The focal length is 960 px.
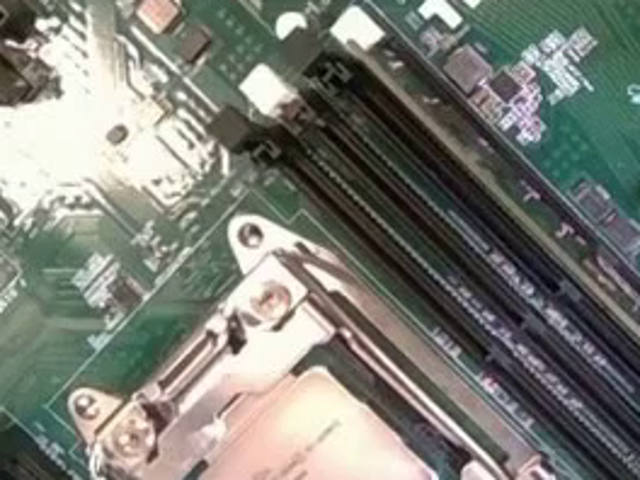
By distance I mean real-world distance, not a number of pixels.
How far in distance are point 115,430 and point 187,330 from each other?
0.028 m

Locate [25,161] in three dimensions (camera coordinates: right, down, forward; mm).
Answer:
(-62, -17, 220)

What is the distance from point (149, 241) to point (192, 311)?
1.8cm

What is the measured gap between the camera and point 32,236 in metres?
0.223

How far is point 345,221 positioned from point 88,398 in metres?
0.075

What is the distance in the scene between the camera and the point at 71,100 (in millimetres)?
215

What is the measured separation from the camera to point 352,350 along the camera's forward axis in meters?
0.205

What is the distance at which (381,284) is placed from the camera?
0.205 m

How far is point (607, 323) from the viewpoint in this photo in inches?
7.54

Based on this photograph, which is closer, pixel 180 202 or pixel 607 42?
pixel 607 42

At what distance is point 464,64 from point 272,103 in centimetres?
3.9

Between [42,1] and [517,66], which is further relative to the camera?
[42,1]

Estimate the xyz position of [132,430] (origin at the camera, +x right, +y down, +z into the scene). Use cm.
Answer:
(-4.1, 4.2, 22.0)

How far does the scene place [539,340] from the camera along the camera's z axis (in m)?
0.195

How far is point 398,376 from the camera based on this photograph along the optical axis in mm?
205

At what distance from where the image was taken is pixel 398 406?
20.6cm

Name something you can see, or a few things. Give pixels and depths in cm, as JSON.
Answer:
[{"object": "cpu", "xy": [311, 464], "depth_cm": 20.9}, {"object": "green motherboard", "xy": [214, 37], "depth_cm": 20.4}]
